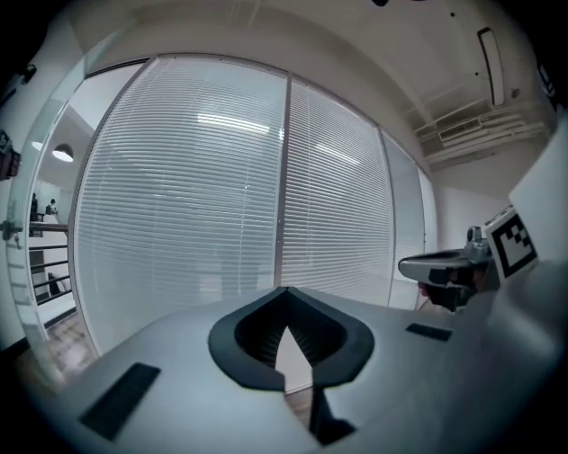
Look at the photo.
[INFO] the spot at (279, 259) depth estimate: 12.0 inches
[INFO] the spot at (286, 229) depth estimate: 12.3 inches
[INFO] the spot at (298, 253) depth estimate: 12.6 inches
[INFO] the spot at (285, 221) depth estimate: 12.4 inches
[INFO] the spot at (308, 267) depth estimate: 12.9 inches
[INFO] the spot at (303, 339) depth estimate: 3.3 inches
